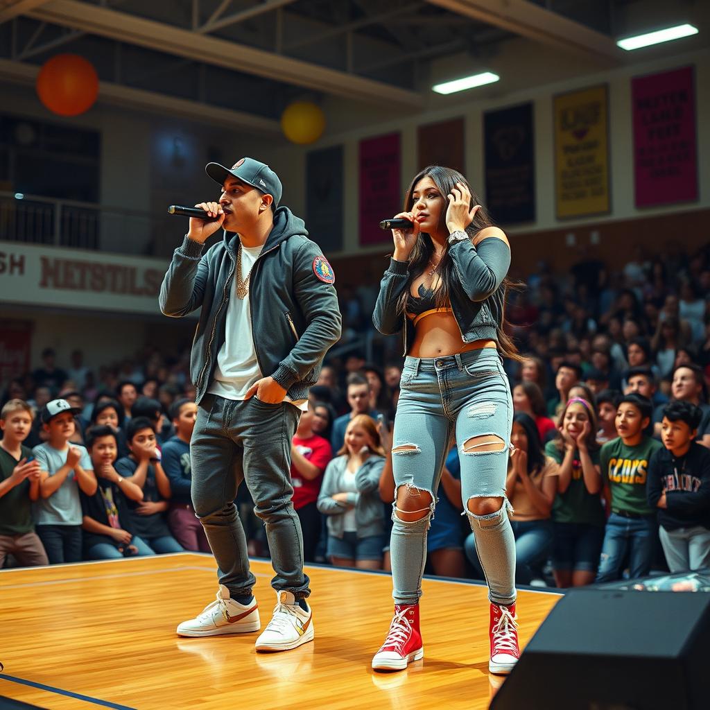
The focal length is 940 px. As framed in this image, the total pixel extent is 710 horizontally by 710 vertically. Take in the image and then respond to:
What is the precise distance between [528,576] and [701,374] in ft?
6.01

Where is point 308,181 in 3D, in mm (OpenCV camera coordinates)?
(-754, -2841, 15359)

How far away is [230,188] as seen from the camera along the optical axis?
3080 mm

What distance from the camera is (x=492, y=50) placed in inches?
505

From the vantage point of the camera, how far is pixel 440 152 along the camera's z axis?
13.4 m

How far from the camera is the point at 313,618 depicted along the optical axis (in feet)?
11.3

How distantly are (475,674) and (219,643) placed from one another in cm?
88

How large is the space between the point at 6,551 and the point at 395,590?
9.63 feet

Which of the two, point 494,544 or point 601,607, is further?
point 494,544

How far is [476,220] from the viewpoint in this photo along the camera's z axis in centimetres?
289

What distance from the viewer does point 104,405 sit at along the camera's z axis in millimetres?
6098

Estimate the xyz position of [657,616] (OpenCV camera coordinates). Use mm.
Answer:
(520, 448, 1612)

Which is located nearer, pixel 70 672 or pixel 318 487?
pixel 70 672

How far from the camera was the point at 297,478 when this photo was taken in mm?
5723

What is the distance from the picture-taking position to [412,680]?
2.56 meters

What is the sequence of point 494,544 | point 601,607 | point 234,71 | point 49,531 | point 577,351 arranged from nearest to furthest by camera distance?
point 601,607 < point 494,544 < point 49,531 < point 577,351 < point 234,71

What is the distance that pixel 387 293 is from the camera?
2.78 metres

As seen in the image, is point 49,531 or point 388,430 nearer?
point 49,531

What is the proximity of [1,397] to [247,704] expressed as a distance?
35.3ft

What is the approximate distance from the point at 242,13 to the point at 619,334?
5.24m

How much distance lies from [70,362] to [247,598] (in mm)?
12780

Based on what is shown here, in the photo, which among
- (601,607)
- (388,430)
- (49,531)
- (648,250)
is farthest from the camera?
(648,250)

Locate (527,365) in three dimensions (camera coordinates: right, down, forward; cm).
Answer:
(120, 7, 652)
